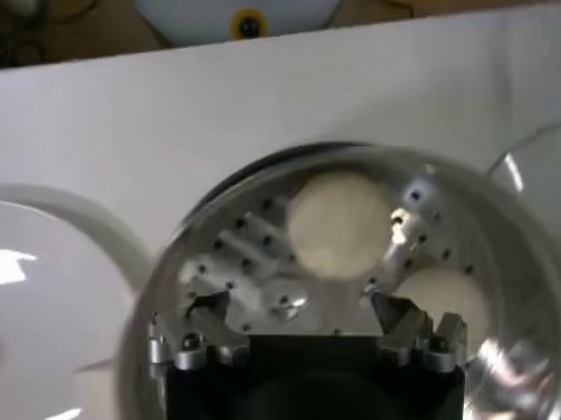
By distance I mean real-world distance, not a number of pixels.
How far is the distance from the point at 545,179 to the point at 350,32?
0.296 m

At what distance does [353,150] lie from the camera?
21.2 cm

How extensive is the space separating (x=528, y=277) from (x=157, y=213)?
0.352 meters

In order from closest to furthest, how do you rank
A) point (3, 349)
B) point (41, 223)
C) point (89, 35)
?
1. point (41, 223)
2. point (3, 349)
3. point (89, 35)

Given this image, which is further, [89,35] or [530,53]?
[89,35]

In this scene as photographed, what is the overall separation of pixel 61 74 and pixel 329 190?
1.033ft

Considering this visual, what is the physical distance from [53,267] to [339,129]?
0.351 meters

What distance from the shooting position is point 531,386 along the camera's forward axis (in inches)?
10.68

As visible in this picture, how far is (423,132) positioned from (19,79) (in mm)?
433

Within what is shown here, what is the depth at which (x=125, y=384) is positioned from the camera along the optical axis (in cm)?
23.1

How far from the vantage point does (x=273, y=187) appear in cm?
27.5

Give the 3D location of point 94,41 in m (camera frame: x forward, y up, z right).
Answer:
(1.047, 0.464, -0.513)

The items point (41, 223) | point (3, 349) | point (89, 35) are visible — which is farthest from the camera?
point (89, 35)

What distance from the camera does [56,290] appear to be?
16.52 inches

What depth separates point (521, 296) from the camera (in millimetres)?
277

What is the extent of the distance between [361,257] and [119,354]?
16.2 cm

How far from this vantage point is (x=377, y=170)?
0.891ft

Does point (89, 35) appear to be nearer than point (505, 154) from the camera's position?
No

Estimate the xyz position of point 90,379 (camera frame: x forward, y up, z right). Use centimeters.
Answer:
(24.4, -11.0, -12.3)

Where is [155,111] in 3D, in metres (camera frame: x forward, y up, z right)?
(0.403, 0.104, -0.132)

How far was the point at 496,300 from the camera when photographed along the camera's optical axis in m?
0.300

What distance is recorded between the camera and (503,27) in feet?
1.398

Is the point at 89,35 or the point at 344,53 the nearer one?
the point at 344,53
